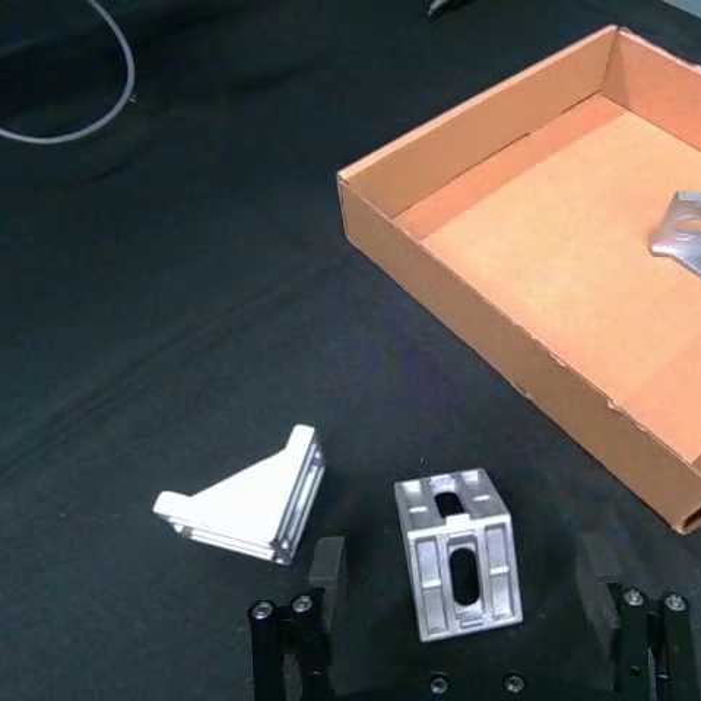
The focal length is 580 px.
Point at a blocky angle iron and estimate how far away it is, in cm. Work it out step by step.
Location: (459, 555)
Opposite edges: (447, 473), (474, 631)
Apparent size = √((474 − 447)² + (631 − 473)²) = 160 px
Real size ≈ 5.3 cm
Depth = focal length × real size ÷ apparent size = 580 × 5.3 ÷ 160 = 19.2 cm
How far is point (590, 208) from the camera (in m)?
0.301
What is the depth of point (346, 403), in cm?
23.7
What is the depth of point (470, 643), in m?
0.189
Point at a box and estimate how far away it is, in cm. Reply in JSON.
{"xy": [507, 330], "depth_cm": 22.0}
